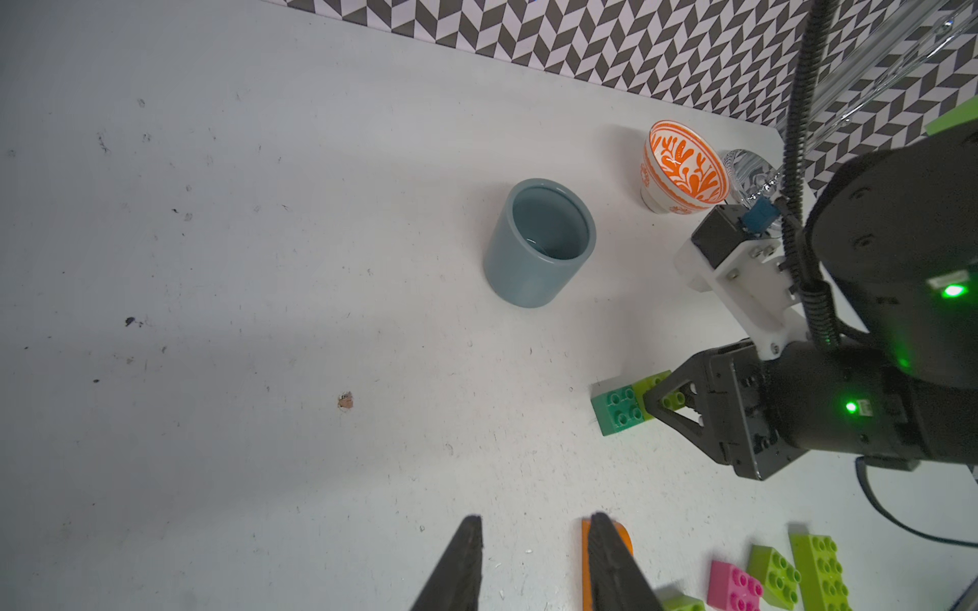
**Question:** If the wrist rolled 180 degrees so the camera is upside down, would the grey-blue cup seen at (538, 261) show up to the right or left of the pink brick seen at (735, 588)?
1. right
2. left
**Answer:** 1

**Question:** If a caption for this image read 'the grey-blue cup seen at (538, 261) is on the right, the pink brick seen at (735, 588) is on the left', would the caption contain an error?
1. yes
2. no
**Answer:** 1

